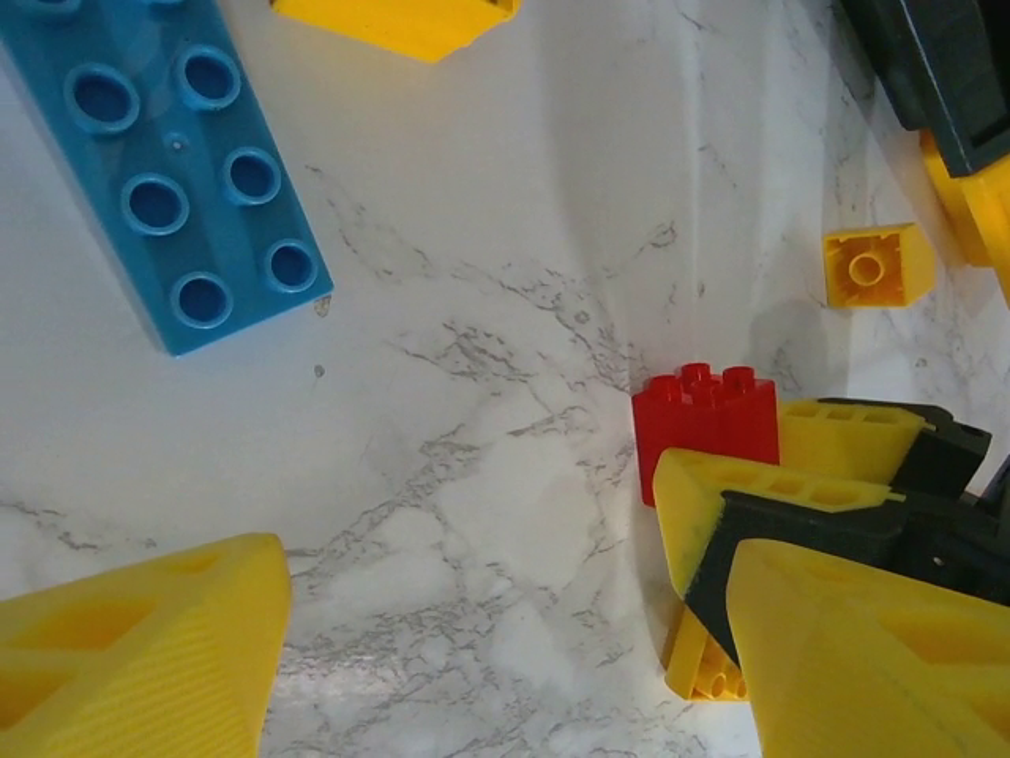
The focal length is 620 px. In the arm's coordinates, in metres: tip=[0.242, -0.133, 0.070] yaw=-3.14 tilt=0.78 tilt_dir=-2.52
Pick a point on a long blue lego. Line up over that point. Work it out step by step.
Long blue lego: pixel (138, 86)
Spot straight below the gripper: (345, 482)
Offset right in the picture ≈ -0.042 m
Offset up in the picture ≈ 0.074 m
Picture right, in the arm's axes = (cos(yaw), sin(yaw)) = (cos(-3.14), sin(-3.14)) = (-1.000, -0.002)
Picture up, in the arm's axes = (-sin(yaw), cos(yaw)) = (0.002, -1.000)
Move = offset right × picture right + offset up × picture up = -0.042 × (-1.000, -0.002) + 0.074 × (0.002, -1.000) = (0.042, -0.074) m
New position = tip + move = (0.242, -0.133) + (0.042, -0.074) = (0.284, -0.207) m
Distance to move = √(0.042² + (-0.074)²) = 0.085 m
Lined up to begin with (within 0.02 m)? 0.085 ≥ 0.02, so no
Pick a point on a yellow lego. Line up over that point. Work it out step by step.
Yellow lego: pixel (418, 30)
Spot straight below the gripper: (345, 482)
Offset right in the picture ≈ 0.011 m
Offset up in the picture ≈ 0.099 m
Picture right, in the arm's axes = (cos(yaw), sin(yaw)) = (cos(-3.14), sin(-3.14)) = (-1.000, -0.002)
Picture up, in the arm's axes = (-sin(yaw), cos(yaw)) = (0.002, -1.000)
Move = offset right × picture right + offset up × picture up = 0.011 × (-1.000, -0.002) + 0.099 × (0.002, -1.000) = (-0.011, -0.099) m
New position = tip + move = (0.242, -0.133) + (-0.011, -0.099) = (0.231, -0.232) m
Distance to move = √((-0.011)² + (-0.099)²) = 0.100 m
Lined up to begin with (within 0.02 m)? 0.100 ≥ 0.02, so no
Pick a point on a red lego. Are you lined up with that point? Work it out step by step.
Red lego: pixel (703, 411)
Spot straight below the gripper: (345, 482)
Offset right in the picture ≈ 0.101 m
Offset up in the picture ≈ 0.012 m
Picture right, in the arm's axes = (cos(yaw), sin(yaw)) = (cos(-3.14), sin(-3.14)) = (-1.000, -0.002)
Picture up, in the arm's axes = (-sin(yaw), cos(yaw)) = (0.002, -1.000)
Move = offset right × picture right + offset up × picture up = 0.101 × (-1.000, -0.002) + 0.012 × (0.002, -1.000) = (-0.101, -0.012) m
New position = tip + move = (0.242, -0.133) + (-0.101, -0.012) = (0.141, -0.145) m
Distance to move = √((-0.101)² + (-0.012)²) = 0.102 m
Lined up (within 0.02 m)? 0.102 ≥ 0.02, so no
